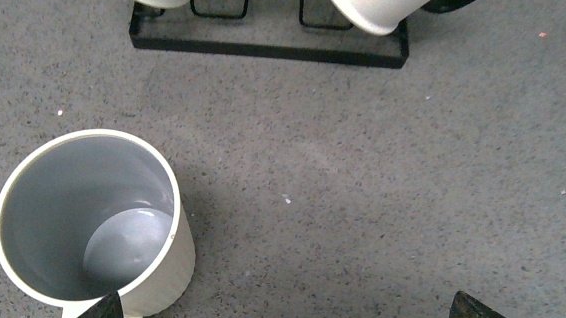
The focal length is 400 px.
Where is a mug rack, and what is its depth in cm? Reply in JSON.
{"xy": [269, 22], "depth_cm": 33.4}
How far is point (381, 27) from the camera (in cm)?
25.8
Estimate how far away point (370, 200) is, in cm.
28.2
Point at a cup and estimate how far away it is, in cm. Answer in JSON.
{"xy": [91, 223], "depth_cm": 25.8}
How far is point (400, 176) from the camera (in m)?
0.29
